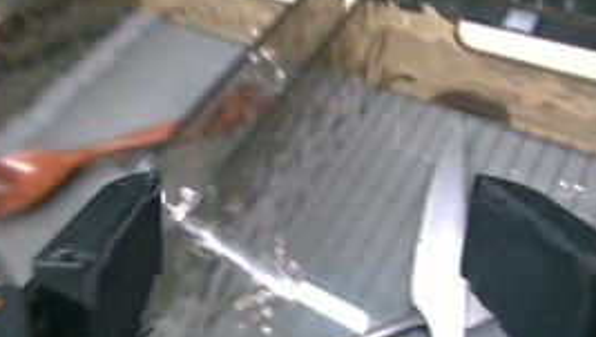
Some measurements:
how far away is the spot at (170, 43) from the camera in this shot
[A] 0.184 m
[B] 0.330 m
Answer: B
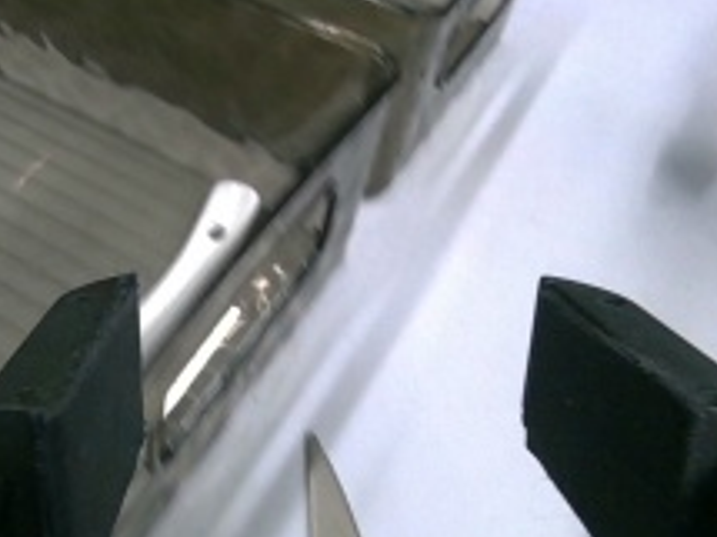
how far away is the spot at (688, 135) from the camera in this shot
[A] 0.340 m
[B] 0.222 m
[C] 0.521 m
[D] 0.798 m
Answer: A
